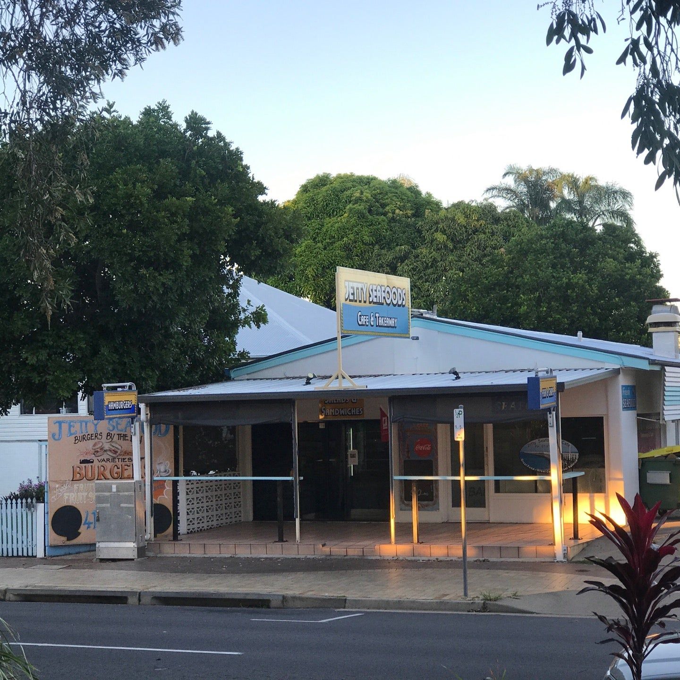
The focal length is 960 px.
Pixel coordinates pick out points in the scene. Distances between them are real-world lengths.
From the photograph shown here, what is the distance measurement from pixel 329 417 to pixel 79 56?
37.0 feet

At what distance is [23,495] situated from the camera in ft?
65.3

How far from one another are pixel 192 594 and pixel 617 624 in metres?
9.31

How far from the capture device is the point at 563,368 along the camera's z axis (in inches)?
710

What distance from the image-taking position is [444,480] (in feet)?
63.6

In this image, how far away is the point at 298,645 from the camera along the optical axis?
10227mm

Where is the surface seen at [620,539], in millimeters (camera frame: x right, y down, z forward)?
(1617, 1148, 5543)

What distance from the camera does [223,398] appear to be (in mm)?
17266

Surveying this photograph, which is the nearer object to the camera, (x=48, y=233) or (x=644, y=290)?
(x=48, y=233)

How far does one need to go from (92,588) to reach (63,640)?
12.5ft

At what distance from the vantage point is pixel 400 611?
12531 mm

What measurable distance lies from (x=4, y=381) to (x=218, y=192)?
224 inches

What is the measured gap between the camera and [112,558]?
56.6 ft

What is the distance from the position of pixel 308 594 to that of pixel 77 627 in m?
3.19

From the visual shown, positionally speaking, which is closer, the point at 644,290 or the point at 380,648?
the point at 380,648

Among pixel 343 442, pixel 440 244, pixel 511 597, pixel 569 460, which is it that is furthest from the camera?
pixel 440 244

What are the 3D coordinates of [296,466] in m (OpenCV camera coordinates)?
(-0.75, 2.20, 16.77)

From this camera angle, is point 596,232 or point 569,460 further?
point 596,232

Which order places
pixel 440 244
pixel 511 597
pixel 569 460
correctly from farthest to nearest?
1. pixel 440 244
2. pixel 569 460
3. pixel 511 597

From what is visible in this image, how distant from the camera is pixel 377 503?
20.2 m

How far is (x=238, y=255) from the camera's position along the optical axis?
2064cm

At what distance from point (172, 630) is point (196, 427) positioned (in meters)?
9.19

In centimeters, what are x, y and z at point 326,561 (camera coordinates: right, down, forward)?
(-23, 374, 1625)
